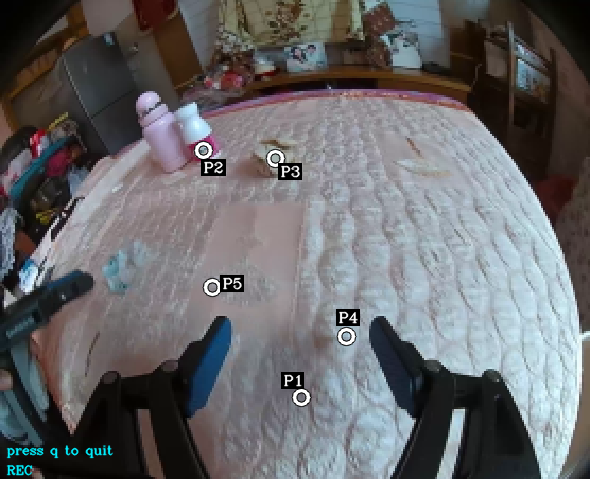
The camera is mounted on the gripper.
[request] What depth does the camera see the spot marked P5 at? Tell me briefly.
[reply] Somewhere near 18.5 cm.
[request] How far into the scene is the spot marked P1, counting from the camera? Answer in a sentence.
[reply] It's roughly 12.3 cm from the lens.
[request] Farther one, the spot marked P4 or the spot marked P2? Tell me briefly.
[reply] The spot marked P2, I'd say.
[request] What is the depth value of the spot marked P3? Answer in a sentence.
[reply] It's 23.4 cm away.
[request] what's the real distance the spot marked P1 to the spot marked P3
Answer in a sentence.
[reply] They're about 22.8 cm apart.
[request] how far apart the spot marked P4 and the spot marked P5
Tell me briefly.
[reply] Around 11.6 cm.
